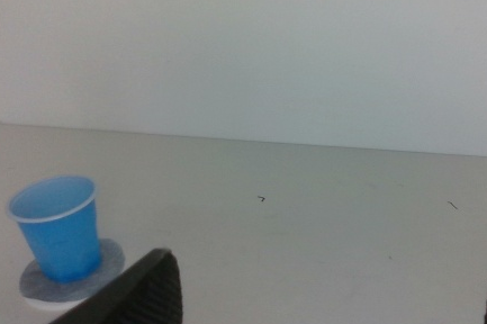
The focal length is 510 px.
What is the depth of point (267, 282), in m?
0.440
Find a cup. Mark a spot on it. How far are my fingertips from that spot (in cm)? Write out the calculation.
Where the fingertips would meet: pixel (339, 282), depth ≈ 11.9 cm
Cup: pixel (53, 209), depth ≈ 41.9 cm
Ahead = object depth - fingertip depth = 41.9 - 11.9 = 30.0 cm
Right of the fingertips ≈ -21.8 cm
Down from the fingertips ≈ 2.0 cm
Total distance = √(ahead² + right² + down²) = √(30.0² + (-21.8)² + 2.0²) = 37.1 cm
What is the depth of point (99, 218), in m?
0.512
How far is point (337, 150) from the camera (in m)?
0.647
